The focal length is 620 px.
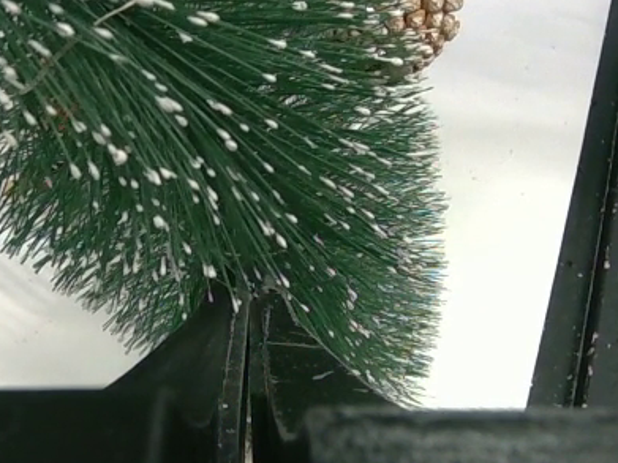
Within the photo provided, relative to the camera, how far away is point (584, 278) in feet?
1.392

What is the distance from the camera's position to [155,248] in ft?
0.443

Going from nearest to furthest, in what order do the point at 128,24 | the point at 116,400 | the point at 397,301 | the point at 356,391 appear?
the point at 116,400 < the point at 356,391 < the point at 128,24 < the point at 397,301

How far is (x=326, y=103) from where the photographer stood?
0.445 feet

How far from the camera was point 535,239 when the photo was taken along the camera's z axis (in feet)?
1.437

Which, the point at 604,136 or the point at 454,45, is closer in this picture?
the point at 604,136

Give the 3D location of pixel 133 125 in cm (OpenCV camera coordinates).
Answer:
(-3.3, -2.0, 11.4)

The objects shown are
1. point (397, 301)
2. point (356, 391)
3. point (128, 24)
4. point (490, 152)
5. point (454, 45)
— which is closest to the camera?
point (356, 391)

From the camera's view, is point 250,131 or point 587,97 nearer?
point 250,131

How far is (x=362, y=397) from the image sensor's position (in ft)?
0.258

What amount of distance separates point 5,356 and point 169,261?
28.7 cm

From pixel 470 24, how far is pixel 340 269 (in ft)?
1.493

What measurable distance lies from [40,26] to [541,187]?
0.418 meters

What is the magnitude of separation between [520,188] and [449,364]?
5.84 inches

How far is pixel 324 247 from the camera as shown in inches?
5.79

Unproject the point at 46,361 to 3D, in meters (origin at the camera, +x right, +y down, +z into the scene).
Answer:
(-0.161, 0.080, 0.366)

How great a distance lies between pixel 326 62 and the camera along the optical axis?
0.132m

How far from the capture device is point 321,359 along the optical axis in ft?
0.305

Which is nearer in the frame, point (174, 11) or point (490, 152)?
point (174, 11)

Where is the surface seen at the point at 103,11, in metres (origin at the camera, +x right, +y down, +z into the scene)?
(-0.036, -0.039, 0.104)

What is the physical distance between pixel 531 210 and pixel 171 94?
1.247 feet

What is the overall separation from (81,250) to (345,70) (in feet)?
0.237

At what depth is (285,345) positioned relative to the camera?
0.321 feet
